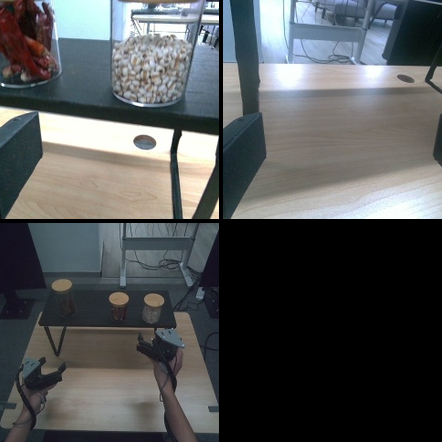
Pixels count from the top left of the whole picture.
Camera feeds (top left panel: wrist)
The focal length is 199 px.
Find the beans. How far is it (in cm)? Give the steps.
Position in the image: (151, 68)
Edge pixels: (111, 68), (186, 72)
Apparent span = sqrt((186 - 111)**2 + (72 - 68)**2) = 75 px
Real span ~ 5.3 cm
Distance from the camera = focal length * real span / apparent span = 199 * 5.3 / 75 = 14.1 cm
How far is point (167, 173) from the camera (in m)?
0.333
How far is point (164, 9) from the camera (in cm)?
11.7
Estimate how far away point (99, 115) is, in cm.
15.0
